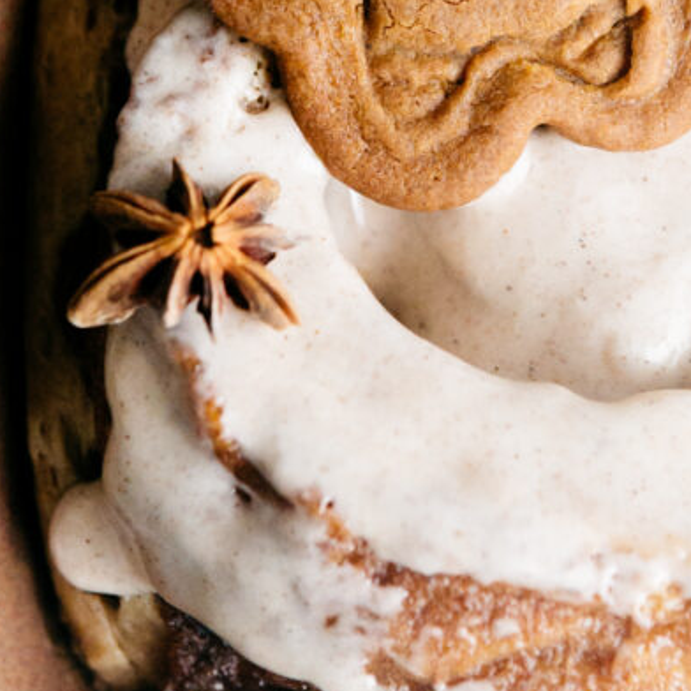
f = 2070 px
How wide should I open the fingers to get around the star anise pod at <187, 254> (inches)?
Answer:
About 0.9 inches, judging by the image.
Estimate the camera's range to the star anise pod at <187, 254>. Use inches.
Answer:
The depth is 8.7 inches.
